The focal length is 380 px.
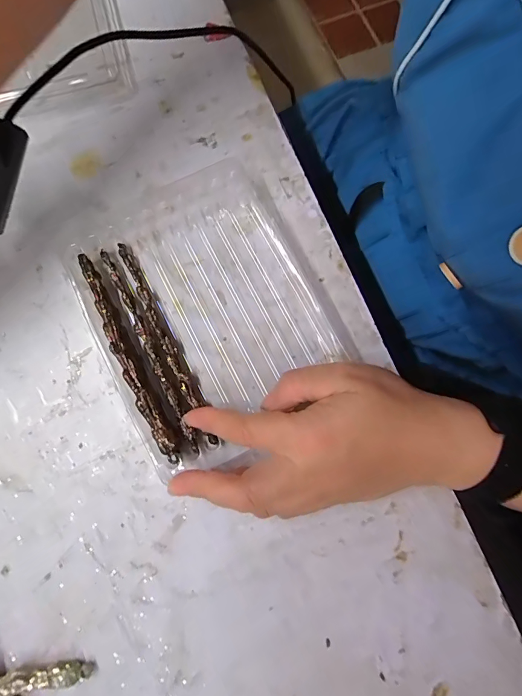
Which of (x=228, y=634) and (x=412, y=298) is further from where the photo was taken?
(x=412, y=298)

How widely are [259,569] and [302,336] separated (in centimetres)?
15.2

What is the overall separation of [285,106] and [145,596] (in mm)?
488

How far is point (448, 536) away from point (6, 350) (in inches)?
12.54

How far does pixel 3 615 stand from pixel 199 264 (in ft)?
0.834

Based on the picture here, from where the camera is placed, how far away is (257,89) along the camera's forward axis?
11.94 inches

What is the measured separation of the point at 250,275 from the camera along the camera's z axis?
0.274m

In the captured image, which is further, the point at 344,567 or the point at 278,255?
the point at 278,255

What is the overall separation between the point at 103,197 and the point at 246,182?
0.357 ft

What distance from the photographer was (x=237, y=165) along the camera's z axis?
28.9cm

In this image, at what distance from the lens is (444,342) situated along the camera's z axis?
34.6 centimetres

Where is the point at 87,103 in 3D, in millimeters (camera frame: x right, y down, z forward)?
(-138, -195, 301)

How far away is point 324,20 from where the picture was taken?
1.199 metres

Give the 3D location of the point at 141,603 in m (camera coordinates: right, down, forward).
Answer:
(-0.074, 0.157, 0.232)

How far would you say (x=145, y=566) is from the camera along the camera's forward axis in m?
0.235

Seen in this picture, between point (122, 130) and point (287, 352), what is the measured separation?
0.718ft

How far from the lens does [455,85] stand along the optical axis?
7.29 inches

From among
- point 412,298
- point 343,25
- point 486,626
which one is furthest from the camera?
point 343,25

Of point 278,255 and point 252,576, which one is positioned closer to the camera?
point 252,576

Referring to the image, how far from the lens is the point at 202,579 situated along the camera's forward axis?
0.233 m

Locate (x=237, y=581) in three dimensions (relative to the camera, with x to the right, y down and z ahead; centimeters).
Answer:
(-1.5, 14.4, 23.3)

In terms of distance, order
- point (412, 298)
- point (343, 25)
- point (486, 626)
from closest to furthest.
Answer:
point (486, 626)
point (412, 298)
point (343, 25)

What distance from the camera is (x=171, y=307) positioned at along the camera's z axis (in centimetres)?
26.8
